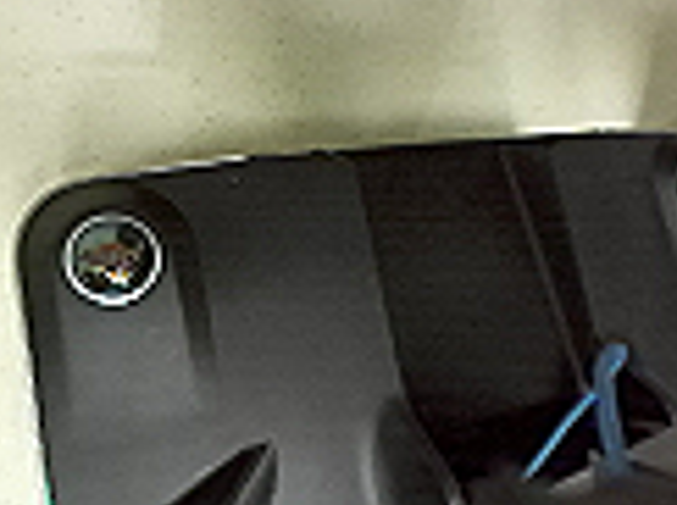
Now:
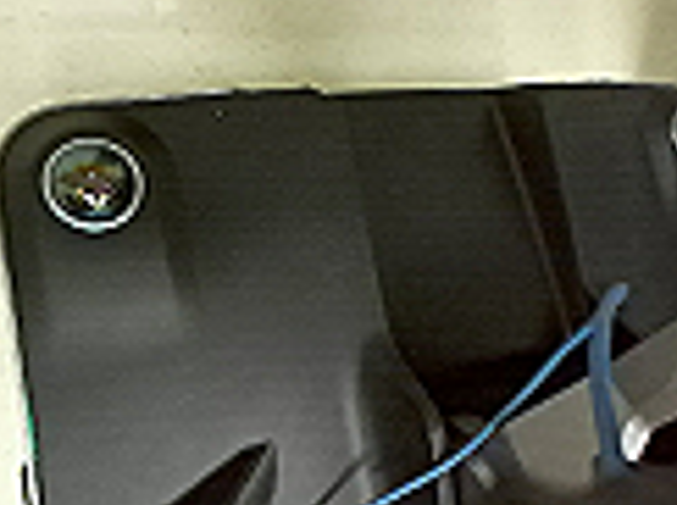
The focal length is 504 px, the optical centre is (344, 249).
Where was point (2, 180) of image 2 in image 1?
[24, 257]
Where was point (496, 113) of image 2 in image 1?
[507, 166]
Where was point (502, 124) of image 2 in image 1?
[513, 178]
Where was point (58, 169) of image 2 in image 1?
[79, 246]
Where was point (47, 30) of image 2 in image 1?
[63, 85]
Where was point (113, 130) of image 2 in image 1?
[131, 204]
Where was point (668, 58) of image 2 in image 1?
[670, 93]
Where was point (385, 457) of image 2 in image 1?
out of view
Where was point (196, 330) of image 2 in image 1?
[214, 399]
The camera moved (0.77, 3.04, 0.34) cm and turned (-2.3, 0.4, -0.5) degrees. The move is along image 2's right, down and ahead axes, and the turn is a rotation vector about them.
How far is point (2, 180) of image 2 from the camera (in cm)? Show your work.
Same point in image 1: (24, 257)
Lens distortion: small
Without the rotation = (24, 257) rotated by (2.3, -0.4, 0.5) degrees = (19, 234)
Parallax in y = 234 - 180 = 54 px
Pixels from centre = 234 - 249 = -15 px
Depth = (focal length * move down - pixels from centre * move ahead) / parallax = (504 * 3.04 - (-15) * 0.34) / 54 = (1532.16 - (-5.1)) / 54 = 1537.26 / 54 = 28.5 cm
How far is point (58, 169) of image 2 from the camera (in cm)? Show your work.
Same point in image 1: (79, 246)
Lens distortion: small
Without the rotation = (79, 246) rotated by (2.3, -0.4, 0.5) degrees = (74, 223)
Parallax in y = 223 - 169 = 54 px
Pixels from centre = 223 - 249 = -26 px
Depth = (focal length * move down - pixels from centre * move ahead) / parallax = (504 * 3.04 - (-26) * 0.34) / 54 = (1532.16 - (-8.84)) / 54 = 1541 / 54 = 28.5 cm
